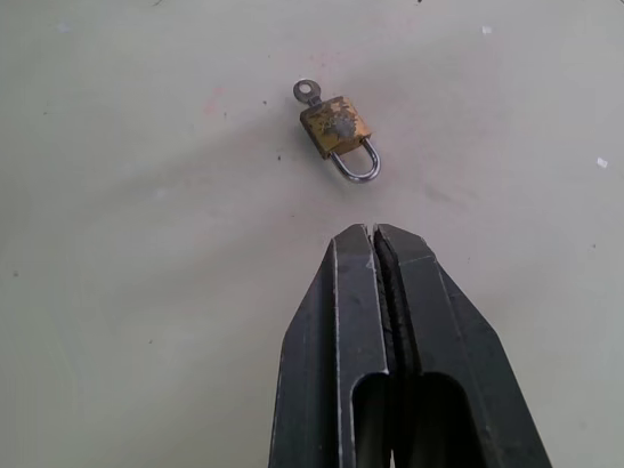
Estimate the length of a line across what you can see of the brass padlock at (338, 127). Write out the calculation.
Actual size ≈ 2.3 cm
Edge pixels: (315, 144), (358, 115)
Apparent size = √((358 - 315)² + (144 - 115)²) = 52 px
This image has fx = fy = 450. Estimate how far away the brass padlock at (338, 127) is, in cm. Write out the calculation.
Distance = focal length × actual size / apparent size = 450 × 2.3 / 52 = 19.9 cm
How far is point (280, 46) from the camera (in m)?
0.21
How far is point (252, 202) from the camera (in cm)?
17.9
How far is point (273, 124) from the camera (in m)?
0.19
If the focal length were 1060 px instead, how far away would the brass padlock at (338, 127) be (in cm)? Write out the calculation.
Distance = focal length × actual size / apparent size = 1060 × 2.3 / 52 = 46.9 cm
